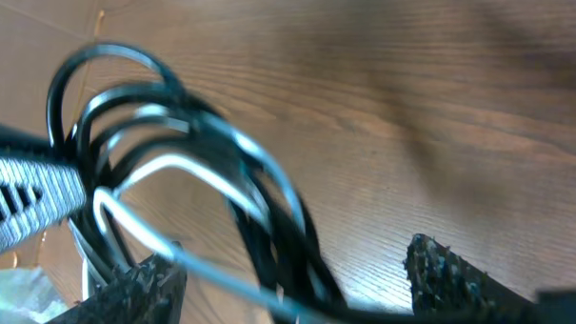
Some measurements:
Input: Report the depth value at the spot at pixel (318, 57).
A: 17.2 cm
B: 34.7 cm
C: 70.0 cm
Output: B
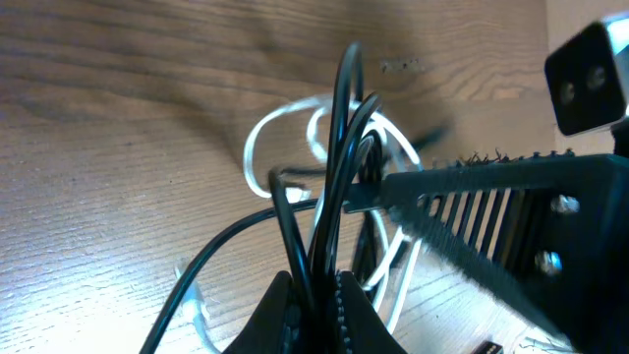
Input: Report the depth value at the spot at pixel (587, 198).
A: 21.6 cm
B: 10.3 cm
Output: B
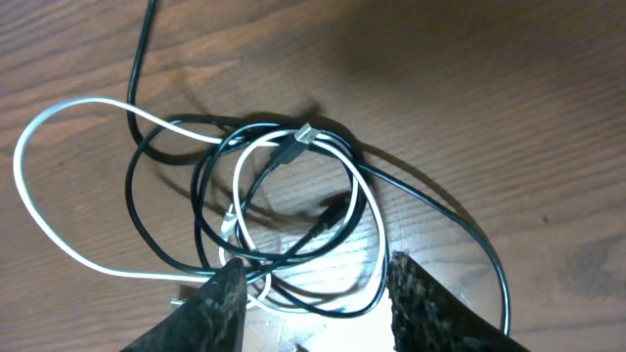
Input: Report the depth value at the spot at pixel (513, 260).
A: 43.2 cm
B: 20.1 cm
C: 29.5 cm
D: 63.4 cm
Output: B
